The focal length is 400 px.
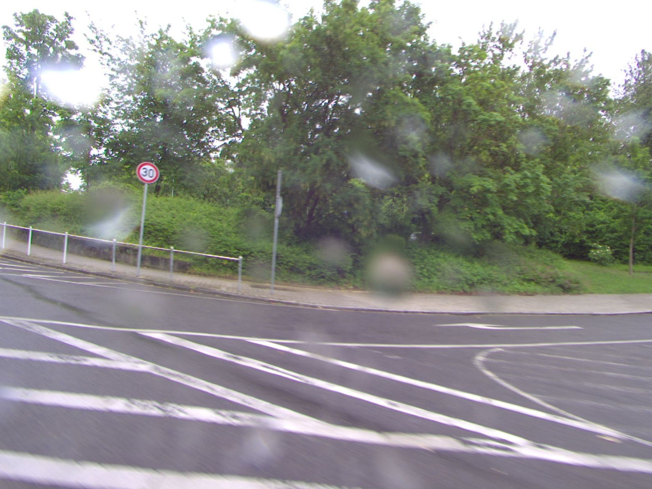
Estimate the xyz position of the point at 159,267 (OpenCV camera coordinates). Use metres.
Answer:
(-6.06, 0.82, 15.12)

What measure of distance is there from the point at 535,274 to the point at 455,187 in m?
6.20

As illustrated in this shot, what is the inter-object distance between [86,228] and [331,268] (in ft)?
34.3

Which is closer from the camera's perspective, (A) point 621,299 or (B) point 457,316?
(B) point 457,316

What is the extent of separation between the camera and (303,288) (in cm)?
1529

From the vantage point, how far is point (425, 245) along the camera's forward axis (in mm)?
22917

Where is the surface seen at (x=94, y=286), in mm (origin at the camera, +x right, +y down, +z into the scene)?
(-5831, 1024, 10517)

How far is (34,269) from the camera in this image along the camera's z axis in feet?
41.4

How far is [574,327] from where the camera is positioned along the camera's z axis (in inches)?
433

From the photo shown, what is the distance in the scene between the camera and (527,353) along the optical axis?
24.5ft

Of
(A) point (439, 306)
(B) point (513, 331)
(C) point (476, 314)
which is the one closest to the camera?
(B) point (513, 331)

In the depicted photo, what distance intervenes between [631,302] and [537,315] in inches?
351

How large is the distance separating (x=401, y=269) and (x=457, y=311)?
21.1 ft

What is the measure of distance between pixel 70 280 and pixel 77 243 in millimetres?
6340

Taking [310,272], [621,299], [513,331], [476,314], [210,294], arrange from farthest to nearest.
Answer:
1. [621,299]
2. [310,272]
3. [476,314]
4. [210,294]
5. [513,331]

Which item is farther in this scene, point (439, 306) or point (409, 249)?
point (409, 249)

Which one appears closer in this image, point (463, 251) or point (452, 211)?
point (452, 211)

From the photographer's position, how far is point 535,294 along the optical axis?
19.8m

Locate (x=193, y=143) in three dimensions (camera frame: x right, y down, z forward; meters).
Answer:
(-7.27, -5.38, 22.89)

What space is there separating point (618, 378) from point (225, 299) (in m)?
8.74

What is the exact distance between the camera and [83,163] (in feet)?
68.5

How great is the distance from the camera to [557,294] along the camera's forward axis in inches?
783

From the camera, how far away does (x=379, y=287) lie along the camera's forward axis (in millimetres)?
16794
